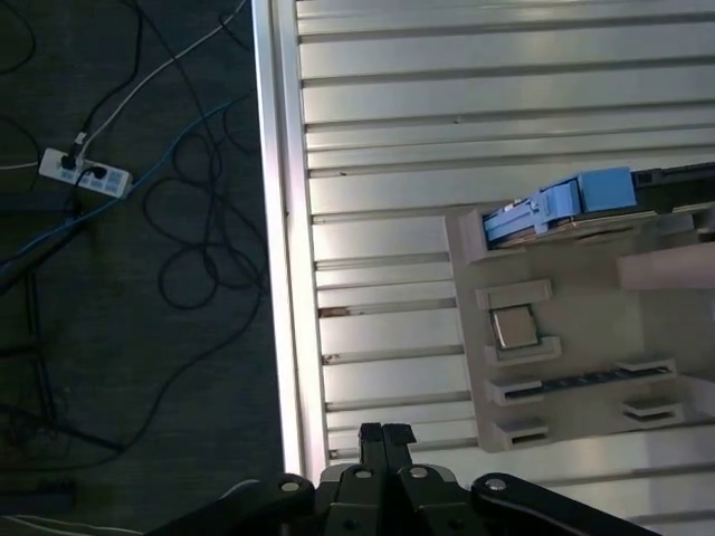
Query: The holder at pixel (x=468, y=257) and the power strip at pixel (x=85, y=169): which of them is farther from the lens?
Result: The power strip.
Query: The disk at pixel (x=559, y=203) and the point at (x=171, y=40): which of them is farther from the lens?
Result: The point at (x=171, y=40).
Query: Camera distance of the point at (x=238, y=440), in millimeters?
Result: 1194 mm.
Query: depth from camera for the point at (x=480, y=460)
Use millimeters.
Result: 374 mm.
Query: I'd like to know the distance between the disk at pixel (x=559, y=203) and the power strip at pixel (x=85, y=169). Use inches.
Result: 51.3 in.
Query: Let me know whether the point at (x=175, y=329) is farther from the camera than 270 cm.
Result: No.
